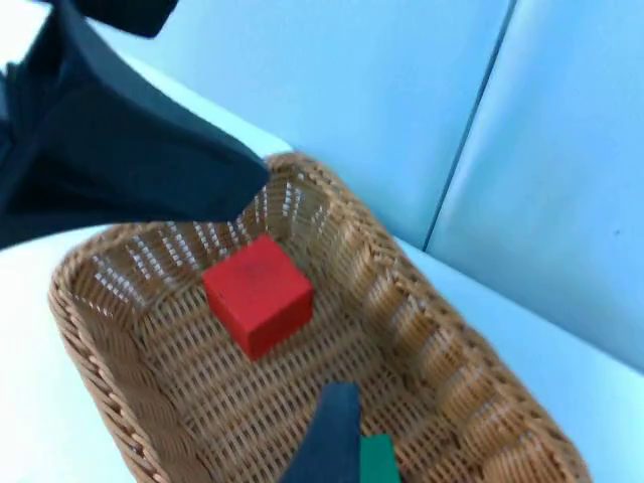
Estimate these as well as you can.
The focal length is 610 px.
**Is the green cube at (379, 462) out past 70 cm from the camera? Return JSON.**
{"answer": false}

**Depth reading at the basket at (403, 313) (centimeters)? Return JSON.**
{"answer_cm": 38.5}

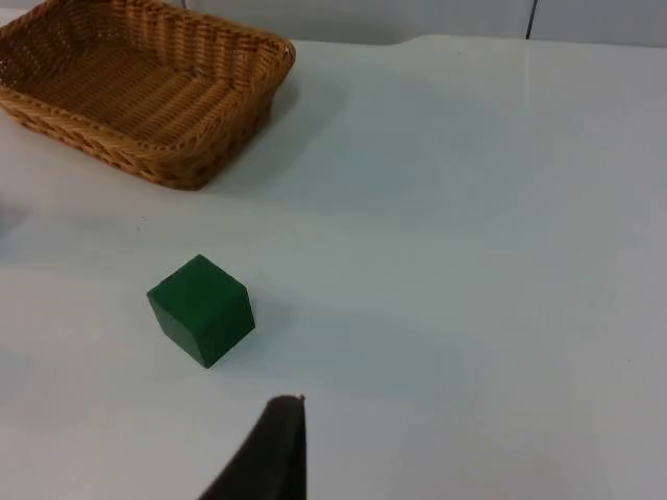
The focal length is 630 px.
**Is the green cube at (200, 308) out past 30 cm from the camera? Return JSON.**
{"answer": true}

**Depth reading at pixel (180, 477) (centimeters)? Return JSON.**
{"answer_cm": 40.4}

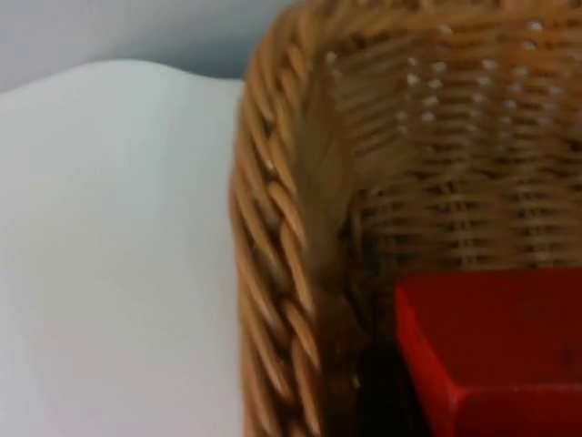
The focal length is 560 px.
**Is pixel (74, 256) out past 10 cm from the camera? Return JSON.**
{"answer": true}

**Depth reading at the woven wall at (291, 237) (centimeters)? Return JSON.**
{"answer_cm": 10.2}

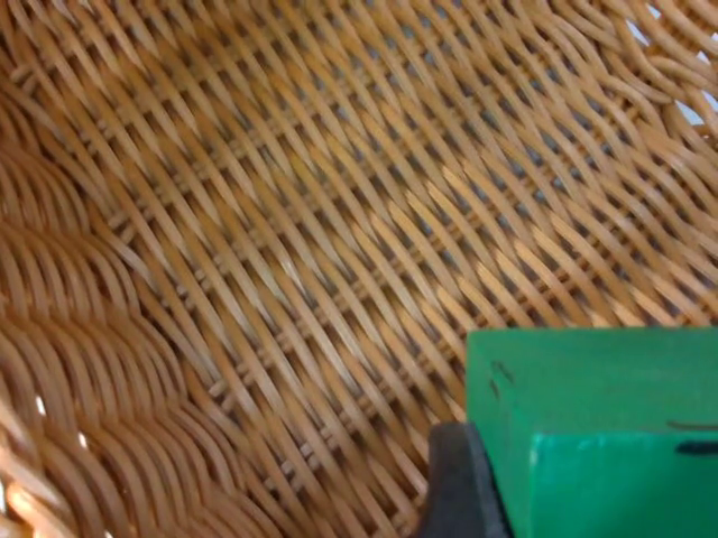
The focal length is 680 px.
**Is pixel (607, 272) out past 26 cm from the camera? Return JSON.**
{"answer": false}

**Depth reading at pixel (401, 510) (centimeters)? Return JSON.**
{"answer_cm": 14.5}

